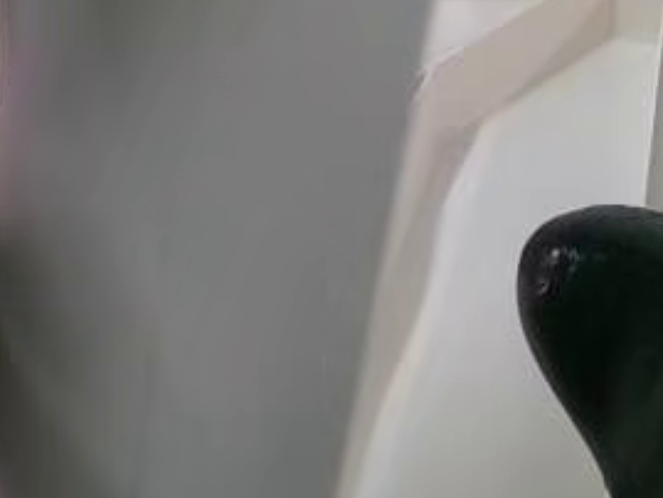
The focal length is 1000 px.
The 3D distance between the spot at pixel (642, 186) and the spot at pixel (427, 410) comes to 10.6 cm.
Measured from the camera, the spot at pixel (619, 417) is 9.4 cm away.
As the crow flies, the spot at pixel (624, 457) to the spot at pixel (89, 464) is 4.6 cm.
